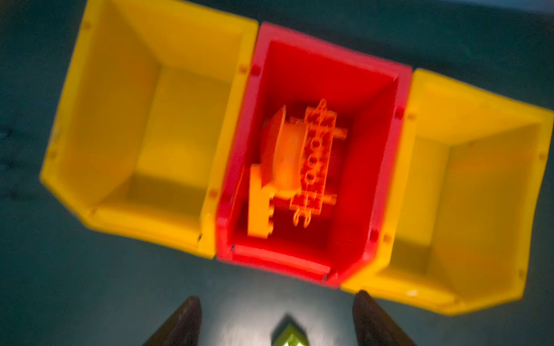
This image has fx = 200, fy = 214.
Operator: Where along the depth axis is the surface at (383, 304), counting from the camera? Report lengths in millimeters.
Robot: I'd say 209 mm.
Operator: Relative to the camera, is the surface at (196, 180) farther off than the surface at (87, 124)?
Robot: Yep
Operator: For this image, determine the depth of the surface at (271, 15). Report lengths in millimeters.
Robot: Roughly 229 mm.
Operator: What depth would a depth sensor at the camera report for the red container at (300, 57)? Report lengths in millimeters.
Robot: Approximately 154 mm.
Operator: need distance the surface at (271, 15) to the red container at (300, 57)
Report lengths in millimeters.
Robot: About 113 mm.
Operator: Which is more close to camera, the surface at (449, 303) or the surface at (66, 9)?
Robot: Going with the surface at (449, 303).
